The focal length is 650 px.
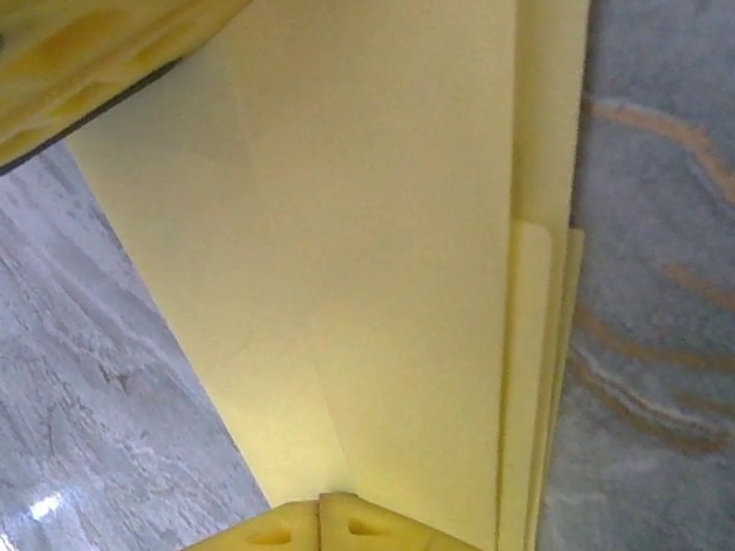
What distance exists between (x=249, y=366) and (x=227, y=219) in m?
0.023

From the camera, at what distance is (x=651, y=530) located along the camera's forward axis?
2.49 inches

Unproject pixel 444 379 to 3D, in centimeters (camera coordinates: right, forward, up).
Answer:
(0.8, 7.2, -1.2)

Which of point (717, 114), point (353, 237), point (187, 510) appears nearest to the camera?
point (717, 114)

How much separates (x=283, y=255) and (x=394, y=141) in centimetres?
2.4

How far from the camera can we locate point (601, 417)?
0.063m

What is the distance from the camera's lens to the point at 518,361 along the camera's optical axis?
6.6 cm

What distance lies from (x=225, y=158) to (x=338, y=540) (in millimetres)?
51

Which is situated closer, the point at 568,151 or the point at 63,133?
the point at 568,151

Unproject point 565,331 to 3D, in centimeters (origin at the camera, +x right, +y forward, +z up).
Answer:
(1.9, 6.4, -0.5)

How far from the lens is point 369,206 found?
2.84 inches

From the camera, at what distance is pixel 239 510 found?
0.366 feet

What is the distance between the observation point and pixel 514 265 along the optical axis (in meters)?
0.064

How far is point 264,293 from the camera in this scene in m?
0.089

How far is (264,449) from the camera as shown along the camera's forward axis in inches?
3.96

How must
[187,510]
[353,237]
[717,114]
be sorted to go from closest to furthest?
[717,114] < [353,237] < [187,510]

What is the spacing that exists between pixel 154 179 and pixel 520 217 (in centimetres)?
6.2

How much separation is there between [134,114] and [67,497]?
12.2 cm

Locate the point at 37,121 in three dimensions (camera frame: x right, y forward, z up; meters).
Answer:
(-0.037, 0.069, 0.017)

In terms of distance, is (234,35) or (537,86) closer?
(537,86)

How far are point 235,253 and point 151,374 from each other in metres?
0.043

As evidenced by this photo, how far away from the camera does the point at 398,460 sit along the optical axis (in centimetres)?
8.1
